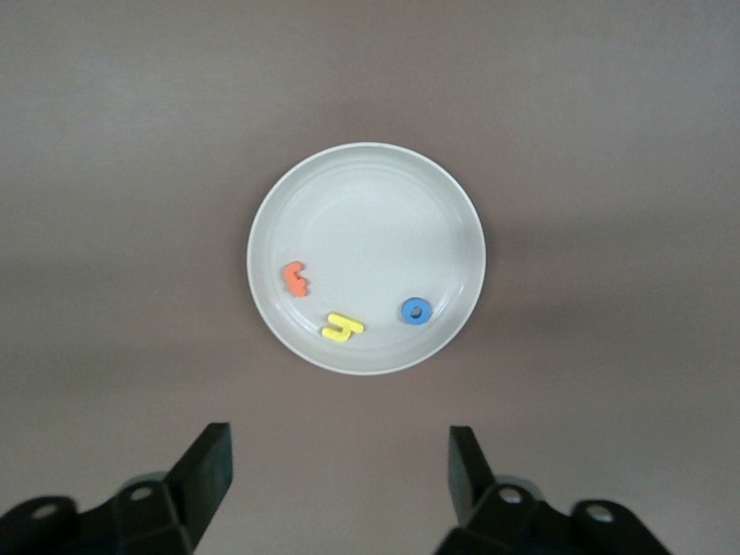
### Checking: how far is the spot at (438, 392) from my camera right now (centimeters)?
Roughly 43.4 centimeters from the viewpoint.

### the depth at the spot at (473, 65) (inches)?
It's roughly 14.1 inches from the lens.

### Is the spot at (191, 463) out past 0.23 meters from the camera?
No.

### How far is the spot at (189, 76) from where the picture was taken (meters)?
Somewhere near 0.352 meters.

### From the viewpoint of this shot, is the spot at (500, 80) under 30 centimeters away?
No.

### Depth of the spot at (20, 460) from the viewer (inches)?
Roughly 17.2 inches.

